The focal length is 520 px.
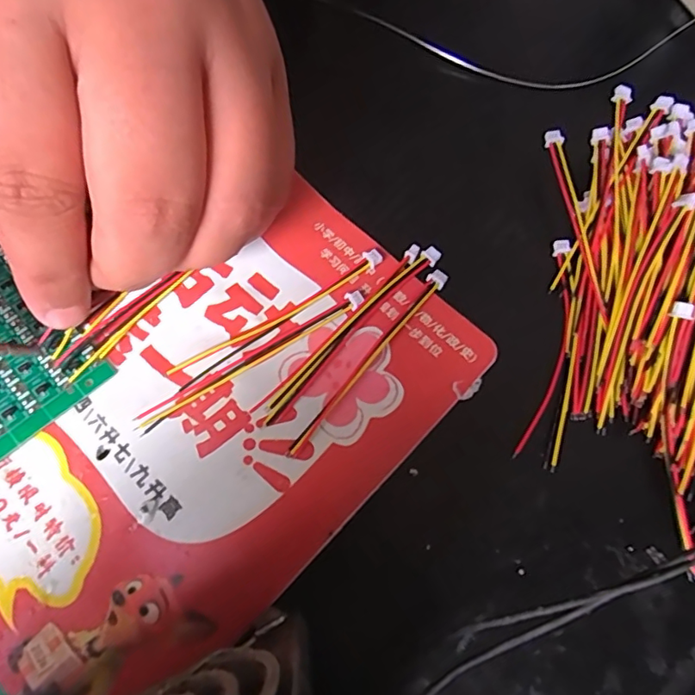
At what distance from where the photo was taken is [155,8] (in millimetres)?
97

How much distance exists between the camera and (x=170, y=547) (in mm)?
130

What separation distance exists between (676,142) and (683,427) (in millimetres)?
85

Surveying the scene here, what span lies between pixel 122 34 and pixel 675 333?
0.152 meters

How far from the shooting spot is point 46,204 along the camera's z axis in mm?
110

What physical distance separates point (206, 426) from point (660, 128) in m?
0.162

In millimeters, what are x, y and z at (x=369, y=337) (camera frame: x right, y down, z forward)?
(7, -3, 157)

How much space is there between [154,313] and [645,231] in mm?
147

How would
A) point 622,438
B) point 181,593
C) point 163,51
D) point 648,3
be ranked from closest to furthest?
point 163,51 < point 181,593 < point 622,438 < point 648,3

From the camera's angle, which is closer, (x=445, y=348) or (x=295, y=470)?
(x=295, y=470)

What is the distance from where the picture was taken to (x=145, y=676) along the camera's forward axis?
12.2 cm

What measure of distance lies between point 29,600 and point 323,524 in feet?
0.241

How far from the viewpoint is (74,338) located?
0.488 ft

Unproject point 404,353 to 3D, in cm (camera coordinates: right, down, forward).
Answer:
(1.7, 0.2, 15.5)

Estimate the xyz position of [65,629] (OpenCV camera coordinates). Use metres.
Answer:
(-0.068, 0.068, 0.124)

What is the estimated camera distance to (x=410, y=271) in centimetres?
16.4

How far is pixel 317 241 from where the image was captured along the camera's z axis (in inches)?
6.60

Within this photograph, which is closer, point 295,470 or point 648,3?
point 295,470

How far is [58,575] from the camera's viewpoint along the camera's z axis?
0.416 ft

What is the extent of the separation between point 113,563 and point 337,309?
0.091 metres

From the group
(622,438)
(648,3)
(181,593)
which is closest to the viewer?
(181,593)

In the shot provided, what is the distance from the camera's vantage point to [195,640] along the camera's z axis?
0.408 ft

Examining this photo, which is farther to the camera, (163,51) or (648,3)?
(648,3)
